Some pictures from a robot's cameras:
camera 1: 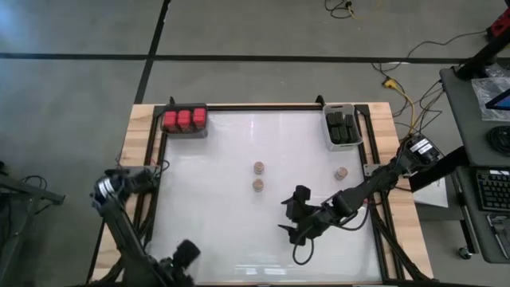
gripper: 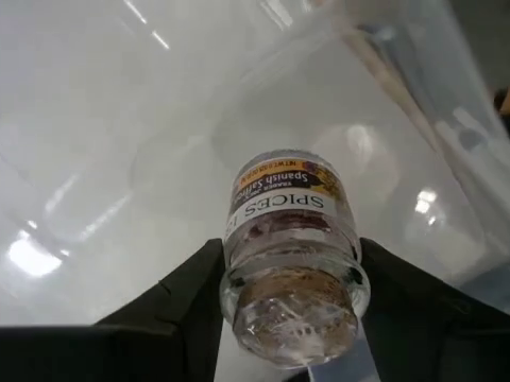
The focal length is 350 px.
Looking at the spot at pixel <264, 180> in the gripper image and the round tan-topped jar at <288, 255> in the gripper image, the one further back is the spot at pixel <264, 180> in the gripper image.
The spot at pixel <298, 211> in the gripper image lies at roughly 8.6 cm from the camera.
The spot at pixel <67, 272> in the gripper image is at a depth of 28.2 cm.
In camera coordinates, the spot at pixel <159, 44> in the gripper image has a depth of 20.0 cm.
